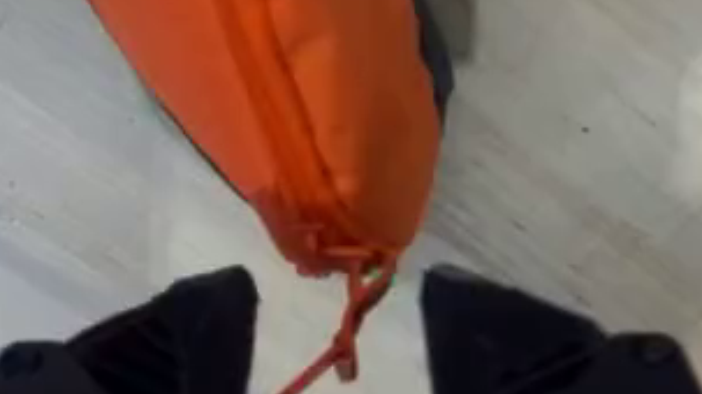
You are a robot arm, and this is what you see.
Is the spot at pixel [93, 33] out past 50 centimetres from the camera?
no
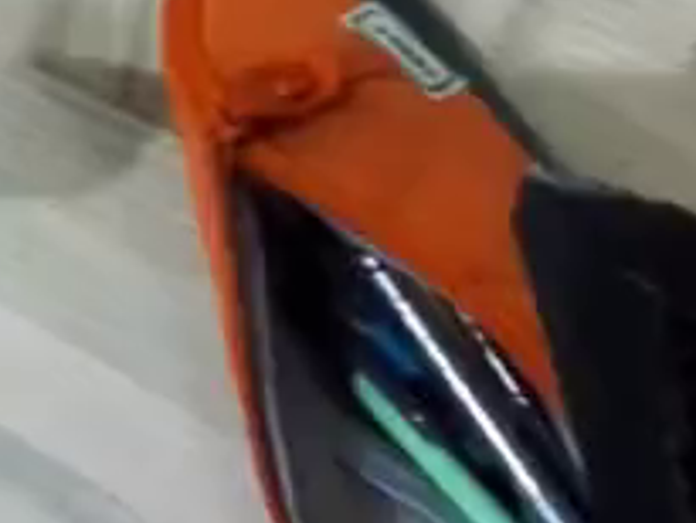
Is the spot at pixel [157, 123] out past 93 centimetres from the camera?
no
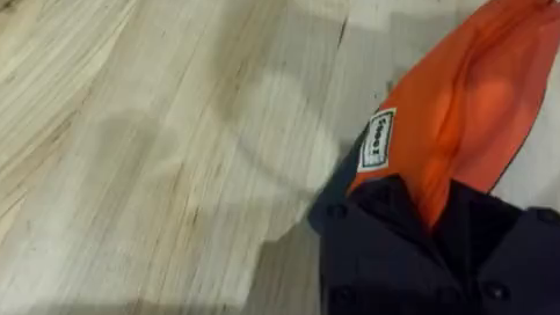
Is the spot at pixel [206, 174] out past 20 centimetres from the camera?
yes
